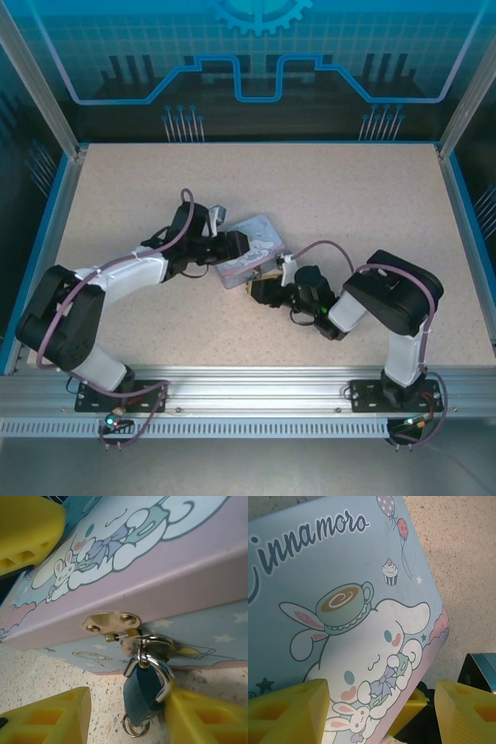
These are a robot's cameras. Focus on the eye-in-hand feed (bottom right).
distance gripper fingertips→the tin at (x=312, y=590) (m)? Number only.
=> 0.054
